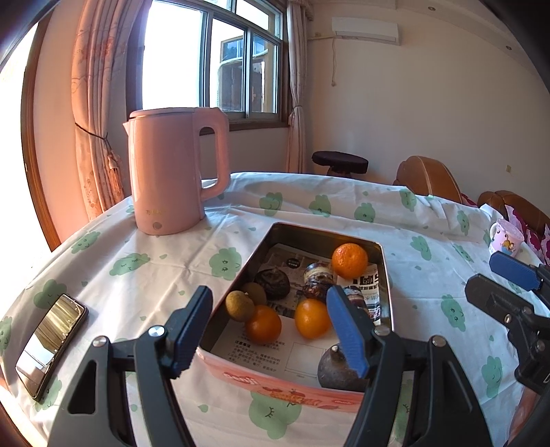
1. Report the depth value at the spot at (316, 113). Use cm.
About 220.7 centimeters.
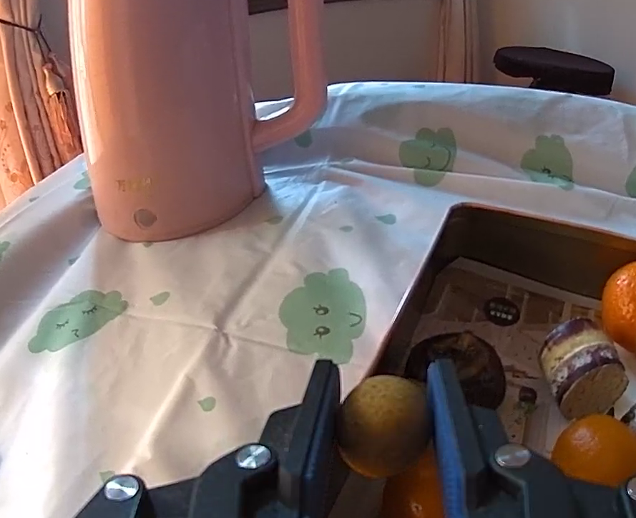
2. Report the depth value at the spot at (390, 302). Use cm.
About 22.2 centimeters.
